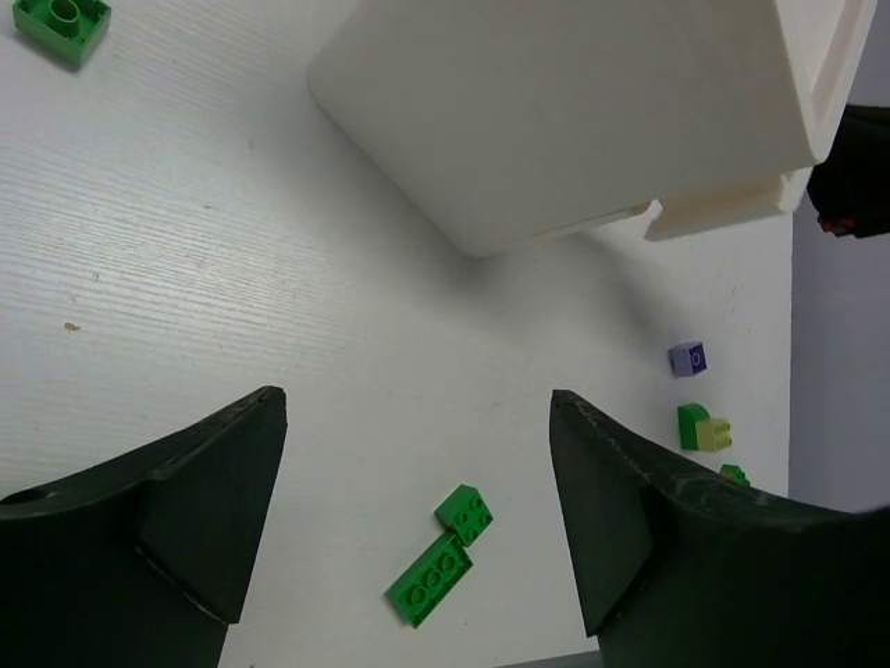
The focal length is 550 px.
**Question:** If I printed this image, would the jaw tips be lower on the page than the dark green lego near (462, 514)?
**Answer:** no

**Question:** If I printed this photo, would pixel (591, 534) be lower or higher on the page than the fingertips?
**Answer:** lower

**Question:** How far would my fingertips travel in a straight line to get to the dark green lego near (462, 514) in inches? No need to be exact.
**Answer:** 11 inches

